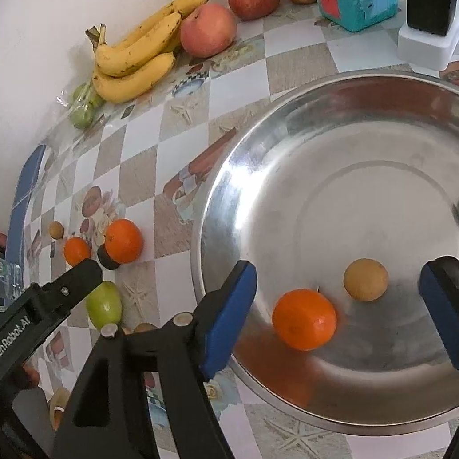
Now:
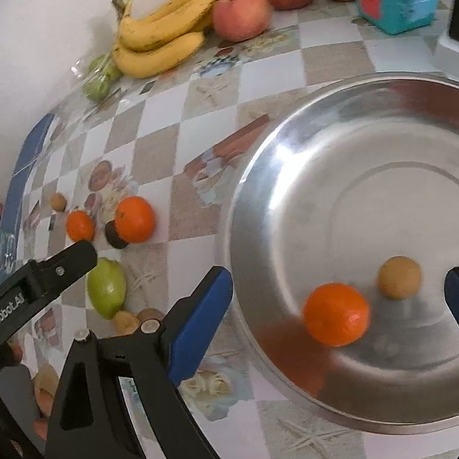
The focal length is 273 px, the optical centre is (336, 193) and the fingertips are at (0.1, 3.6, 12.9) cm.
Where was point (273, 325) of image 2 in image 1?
[248, 333]
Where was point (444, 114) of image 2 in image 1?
[406, 108]
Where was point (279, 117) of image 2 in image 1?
[243, 130]
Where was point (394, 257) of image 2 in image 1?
[358, 260]
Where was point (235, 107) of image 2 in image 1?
[206, 124]
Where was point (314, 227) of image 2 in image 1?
[283, 236]
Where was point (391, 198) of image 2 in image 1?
[357, 200]
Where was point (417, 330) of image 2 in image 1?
[390, 331]
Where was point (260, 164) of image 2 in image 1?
[226, 179]
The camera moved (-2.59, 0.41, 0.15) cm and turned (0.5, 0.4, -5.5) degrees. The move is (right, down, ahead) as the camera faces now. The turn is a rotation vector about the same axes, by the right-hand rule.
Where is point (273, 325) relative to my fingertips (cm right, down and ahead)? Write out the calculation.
In image 1: (248, 333)
Lens distortion: too large to triangulate
Estimated depth: about 14.4 cm
Right of the camera: about -3.7 cm
Down from the camera: about 7.7 cm
From the fingertips = (right, down, depth) - fingertips = (-3.7, 7.7, 14.4) - (0.1, 3.6, 12.9) = (-3.8, 4.1, 1.5) cm
Would closing now pinch that exact spot? no
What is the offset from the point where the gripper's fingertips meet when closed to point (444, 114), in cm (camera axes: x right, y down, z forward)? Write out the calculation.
In image 1: (406, 108)
Lens distortion: too large to triangulate
Estimated depth: about 19.2 cm
Right of the camera: about 8.3 cm
Down from the camera: about -6.1 cm
From the fingertips = (right, down, depth) - fingertips = (8.3, -6.1, 19.2) - (0.1, 3.6, 12.9) = (8.2, -9.7, 6.3) cm
Would closing now pinch that exact spot? no
